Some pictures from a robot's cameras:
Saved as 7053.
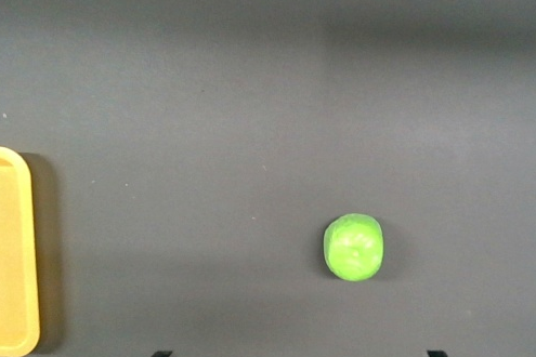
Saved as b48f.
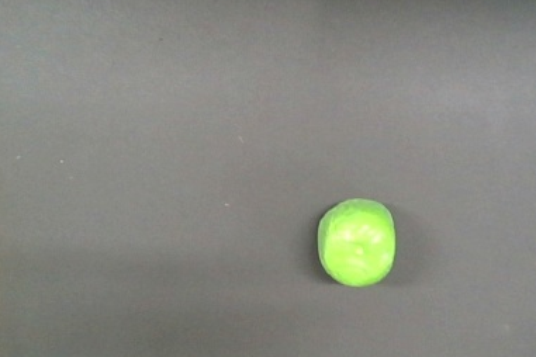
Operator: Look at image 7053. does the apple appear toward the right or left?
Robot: Right
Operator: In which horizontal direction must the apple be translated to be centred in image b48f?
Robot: Left
